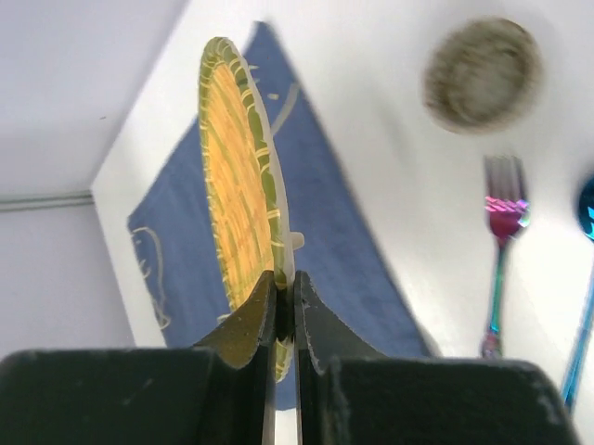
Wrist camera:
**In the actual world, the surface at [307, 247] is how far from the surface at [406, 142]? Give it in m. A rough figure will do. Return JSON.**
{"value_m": 0.16}

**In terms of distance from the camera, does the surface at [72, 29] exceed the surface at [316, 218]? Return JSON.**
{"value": true}

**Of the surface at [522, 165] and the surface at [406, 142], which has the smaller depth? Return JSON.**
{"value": "surface at [522, 165]"}

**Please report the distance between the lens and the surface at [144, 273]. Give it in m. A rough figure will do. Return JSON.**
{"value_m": 0.74}

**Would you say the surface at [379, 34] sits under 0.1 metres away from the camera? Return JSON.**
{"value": false}

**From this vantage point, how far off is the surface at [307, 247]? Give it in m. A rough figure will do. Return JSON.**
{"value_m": 0.41}

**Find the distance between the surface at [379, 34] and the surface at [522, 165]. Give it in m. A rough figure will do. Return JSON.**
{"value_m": 0.17}

